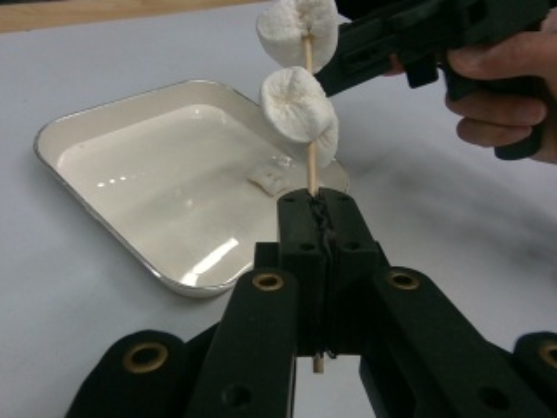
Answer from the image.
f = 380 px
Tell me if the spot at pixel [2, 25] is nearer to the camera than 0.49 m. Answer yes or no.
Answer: Yes
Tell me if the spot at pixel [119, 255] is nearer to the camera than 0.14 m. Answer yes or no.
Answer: No
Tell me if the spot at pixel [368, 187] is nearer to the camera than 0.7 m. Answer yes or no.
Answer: Yes
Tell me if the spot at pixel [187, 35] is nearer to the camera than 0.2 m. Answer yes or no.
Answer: No
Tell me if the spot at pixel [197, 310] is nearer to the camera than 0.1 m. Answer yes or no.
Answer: No
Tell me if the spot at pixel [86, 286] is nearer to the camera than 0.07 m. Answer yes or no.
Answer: No
